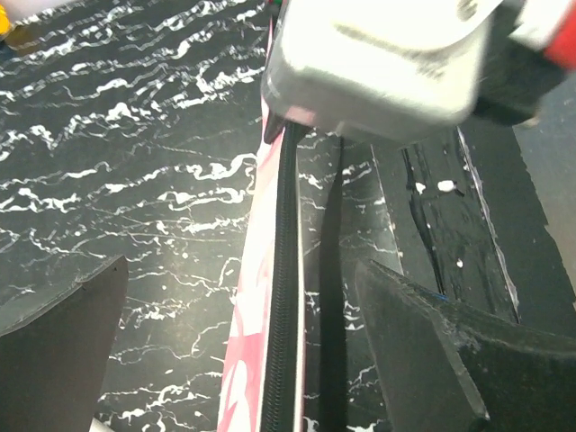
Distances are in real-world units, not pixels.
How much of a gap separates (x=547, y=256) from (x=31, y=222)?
26.21 inches

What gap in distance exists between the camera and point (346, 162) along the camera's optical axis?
49.8cm

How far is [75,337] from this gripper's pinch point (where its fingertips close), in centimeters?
6.4

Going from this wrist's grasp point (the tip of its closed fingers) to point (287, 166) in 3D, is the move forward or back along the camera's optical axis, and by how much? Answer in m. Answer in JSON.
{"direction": "forward", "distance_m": 0.053}

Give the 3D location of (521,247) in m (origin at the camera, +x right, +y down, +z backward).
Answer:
(0.247, 0.034, -0.441)

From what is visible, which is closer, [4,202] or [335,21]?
[335,21]

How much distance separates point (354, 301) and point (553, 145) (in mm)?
282

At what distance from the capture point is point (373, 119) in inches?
3.38

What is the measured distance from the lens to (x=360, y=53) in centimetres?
7.5

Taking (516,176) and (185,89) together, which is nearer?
(516,176)

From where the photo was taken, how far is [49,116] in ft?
1.963

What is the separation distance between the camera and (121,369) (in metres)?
0.467

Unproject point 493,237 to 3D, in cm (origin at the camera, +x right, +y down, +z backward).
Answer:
(22.1, 2.3, -44.8)

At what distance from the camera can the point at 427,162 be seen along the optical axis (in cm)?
48.7

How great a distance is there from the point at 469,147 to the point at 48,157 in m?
0.595

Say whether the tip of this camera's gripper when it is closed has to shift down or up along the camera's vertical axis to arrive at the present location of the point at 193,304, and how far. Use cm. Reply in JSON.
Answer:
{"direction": "down", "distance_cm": 9.2}

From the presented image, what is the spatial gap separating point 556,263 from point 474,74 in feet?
1.425

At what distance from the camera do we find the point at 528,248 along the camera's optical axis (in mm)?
440

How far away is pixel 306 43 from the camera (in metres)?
0.073

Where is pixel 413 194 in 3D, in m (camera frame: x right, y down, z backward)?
(0.147, -0.025, -0.480)

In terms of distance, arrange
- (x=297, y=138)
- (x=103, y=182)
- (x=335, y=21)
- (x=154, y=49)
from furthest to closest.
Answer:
(x=154, y=49) → (x=103, y=182) → (x=297, y=138) → (x=335, y=21)

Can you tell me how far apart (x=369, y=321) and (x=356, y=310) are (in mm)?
321

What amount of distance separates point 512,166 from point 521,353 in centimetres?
45.8

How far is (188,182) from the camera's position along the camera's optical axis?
52.5 cm

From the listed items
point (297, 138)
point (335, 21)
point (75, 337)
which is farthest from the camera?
point (297, 138)

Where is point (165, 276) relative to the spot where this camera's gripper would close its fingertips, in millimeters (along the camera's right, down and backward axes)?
(-141, 60, -345)

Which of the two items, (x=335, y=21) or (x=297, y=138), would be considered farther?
(x=297, y=138)
